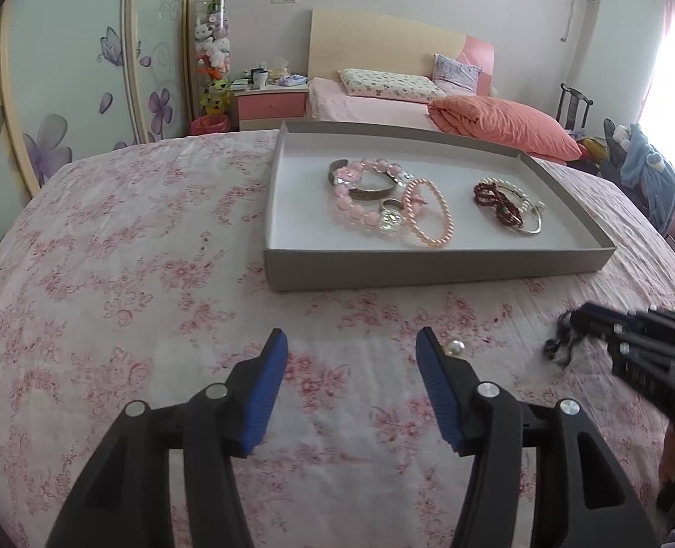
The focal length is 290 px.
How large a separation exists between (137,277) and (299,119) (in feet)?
5.956

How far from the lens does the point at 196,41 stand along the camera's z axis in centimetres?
125.9

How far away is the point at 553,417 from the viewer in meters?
0.059

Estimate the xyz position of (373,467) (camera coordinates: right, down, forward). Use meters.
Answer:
(0.015, 0.090, 0.113)

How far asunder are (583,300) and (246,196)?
0.316 metres

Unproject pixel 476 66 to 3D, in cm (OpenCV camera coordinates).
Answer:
(109.4, -166.4, 169.3)

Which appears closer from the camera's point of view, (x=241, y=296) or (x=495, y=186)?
(x=241, y=296)

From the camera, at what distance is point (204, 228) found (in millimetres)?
210

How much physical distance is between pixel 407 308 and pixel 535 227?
19.3cm

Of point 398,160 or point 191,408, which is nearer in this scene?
point 191,408

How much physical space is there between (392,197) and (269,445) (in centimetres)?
21.7

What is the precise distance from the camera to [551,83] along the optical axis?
1.847 metres

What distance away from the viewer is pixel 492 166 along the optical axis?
13.03 inches

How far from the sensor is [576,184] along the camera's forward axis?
37.4 cm

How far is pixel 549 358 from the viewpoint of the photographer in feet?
0.500

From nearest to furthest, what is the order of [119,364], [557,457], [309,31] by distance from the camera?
[557,457] < [119,364] < [309,31]

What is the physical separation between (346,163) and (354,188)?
0.176 feet

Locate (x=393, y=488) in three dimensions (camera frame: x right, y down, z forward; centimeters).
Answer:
(2.4, 9.9, 10.5)

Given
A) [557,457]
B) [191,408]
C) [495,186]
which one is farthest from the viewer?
[495,186]

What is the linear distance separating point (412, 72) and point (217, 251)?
2.242m

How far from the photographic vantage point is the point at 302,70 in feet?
5.639

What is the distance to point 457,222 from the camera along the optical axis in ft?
0.786

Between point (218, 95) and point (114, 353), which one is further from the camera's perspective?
point (218, 95)
